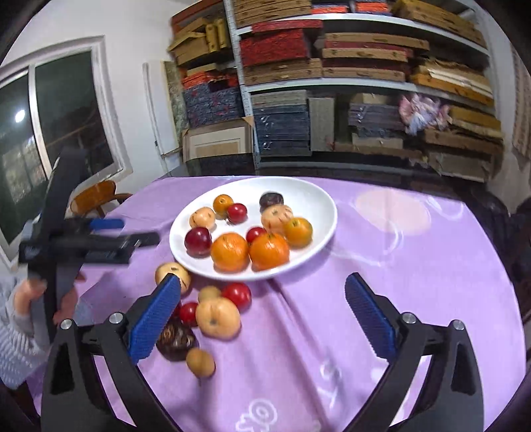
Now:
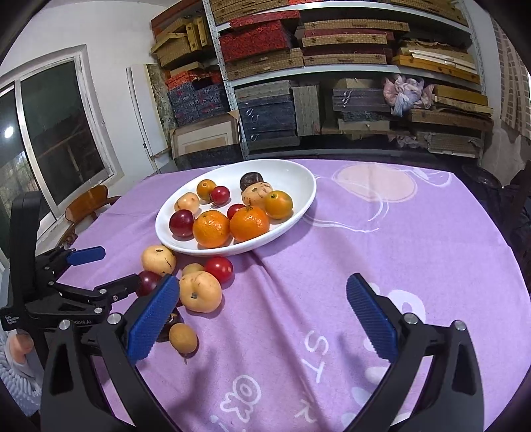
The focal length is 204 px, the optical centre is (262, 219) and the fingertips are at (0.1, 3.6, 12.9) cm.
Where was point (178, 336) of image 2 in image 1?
[195, 360]
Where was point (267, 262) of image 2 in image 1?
[286, 291]
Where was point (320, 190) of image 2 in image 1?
[339, 217]
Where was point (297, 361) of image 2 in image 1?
[313, 387]
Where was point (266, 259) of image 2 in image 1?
[285, 287]
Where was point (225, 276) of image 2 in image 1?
[243, 303]
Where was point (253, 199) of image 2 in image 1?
[272, 223]
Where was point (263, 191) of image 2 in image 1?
[284, 216]
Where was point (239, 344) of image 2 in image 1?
[256, 369]
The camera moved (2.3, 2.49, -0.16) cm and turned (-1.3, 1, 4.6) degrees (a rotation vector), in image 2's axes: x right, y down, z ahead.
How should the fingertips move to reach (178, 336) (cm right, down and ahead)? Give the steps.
In image 1: (195, 360)
Lens distortion: too large to triangulate
Depth by eye ≈ 14.4 cm
Right of the camera ≈ -7.2 cm
Down from the camera ≈ 10.1 cm
Offset = (right, down, depth) − fingertips = (-7.2, 10.1, 14.4) − (0.1, 3.6, 12.9) = (-7.3, 6.5, 1.5) cm
Between the fingers? no
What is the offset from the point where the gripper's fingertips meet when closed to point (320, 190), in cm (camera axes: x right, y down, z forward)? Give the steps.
In image 1: (339, 217)
Lens distortion: small
Without the rotation = (339, 217) rotated by (1.3, -1, -4.6) degrees = (334, 206)
Parallax in y = 206 − 190 = 16 px
Pixels from centre = 206 − 219 = -13 px
Depth = (focal length × move down − pixels from centre × move ahead) ÷ parallax = (204 × 2.49 − (-13) × (-0.16)) ÷ 16 = (507.96 − 2.08) ÷ 16 = 505.88 ÷ 16 = 31.6 cm
Right of the camera ≈ 9.4 cm
Down from the camera ≈ -4.6 cm
Offset = (right, down, depth) − fingertips = (9.4, -4.6, 31.6) − (0.1, 3.6, 12.9) = (9.3, -8.2, 18.7) cm
Between the fingers? no
